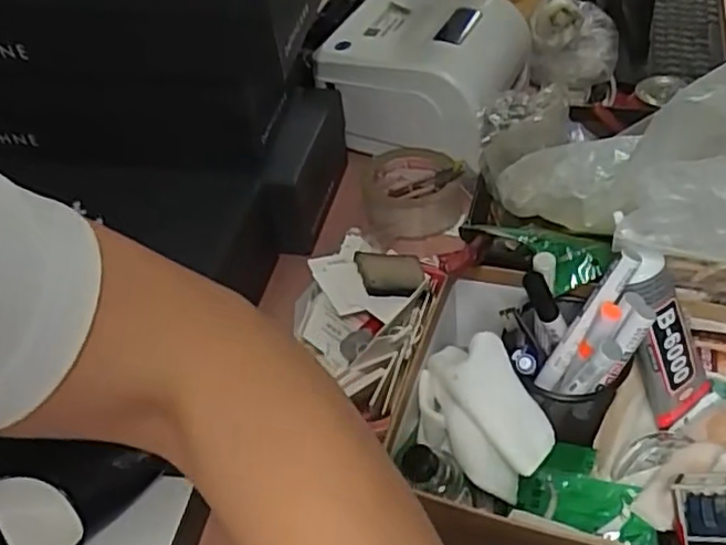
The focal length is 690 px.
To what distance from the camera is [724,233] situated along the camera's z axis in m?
0.410

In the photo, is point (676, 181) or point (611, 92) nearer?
point (676, 181)

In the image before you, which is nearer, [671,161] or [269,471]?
[269,471]

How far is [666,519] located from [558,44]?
571 mm

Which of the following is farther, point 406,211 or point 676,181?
point 406,211

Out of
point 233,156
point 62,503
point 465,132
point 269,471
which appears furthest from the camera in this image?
point 465,132

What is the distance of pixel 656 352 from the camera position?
446mm

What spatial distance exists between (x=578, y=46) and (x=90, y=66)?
0.521 m

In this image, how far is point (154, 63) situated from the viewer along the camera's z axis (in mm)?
561

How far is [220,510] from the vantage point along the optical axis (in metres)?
0.281

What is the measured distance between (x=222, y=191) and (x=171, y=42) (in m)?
0.142

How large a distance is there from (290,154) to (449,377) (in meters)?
0.279

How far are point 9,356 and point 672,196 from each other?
353 mm

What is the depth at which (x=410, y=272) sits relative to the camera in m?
0.555

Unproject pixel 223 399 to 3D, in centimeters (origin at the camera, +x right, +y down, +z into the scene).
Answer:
(-5.2, 4.9, 27.1)

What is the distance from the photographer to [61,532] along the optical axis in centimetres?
47.9

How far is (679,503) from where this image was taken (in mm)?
399

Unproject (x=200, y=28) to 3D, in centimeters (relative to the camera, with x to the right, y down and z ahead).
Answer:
(-11.7, -17.9, 52.9)

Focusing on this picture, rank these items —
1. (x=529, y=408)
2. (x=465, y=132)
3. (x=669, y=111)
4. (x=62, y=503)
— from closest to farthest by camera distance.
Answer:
(x=669, y=111) → (x=529, y=408) → (x=62, y=503) → (x=465, y=132)

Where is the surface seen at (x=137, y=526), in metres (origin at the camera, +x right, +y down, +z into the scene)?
(-0.161, 0.185, 0.524)

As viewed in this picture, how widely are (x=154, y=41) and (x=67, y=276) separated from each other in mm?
346

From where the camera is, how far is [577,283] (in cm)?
47.8

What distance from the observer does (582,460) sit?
1.470ft
